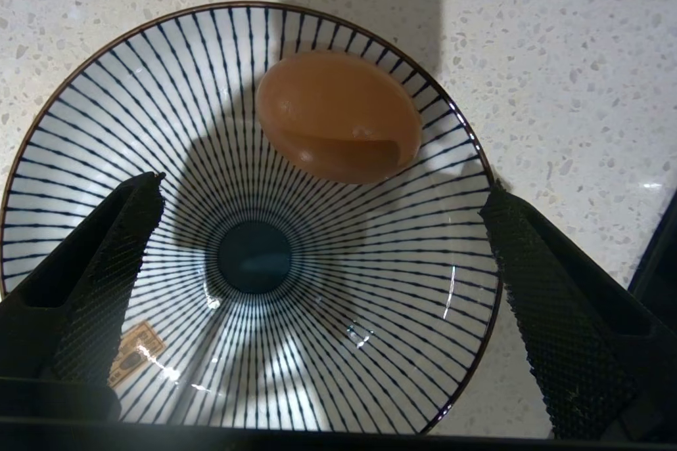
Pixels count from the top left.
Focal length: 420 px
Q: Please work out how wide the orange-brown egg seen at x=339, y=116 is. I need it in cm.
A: Close to 5.8 centimeters.
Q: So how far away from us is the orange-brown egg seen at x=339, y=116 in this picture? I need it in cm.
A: Looks like 13.8 centimeters.
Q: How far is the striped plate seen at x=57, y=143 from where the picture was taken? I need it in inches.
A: Maybe 6.0 inches.
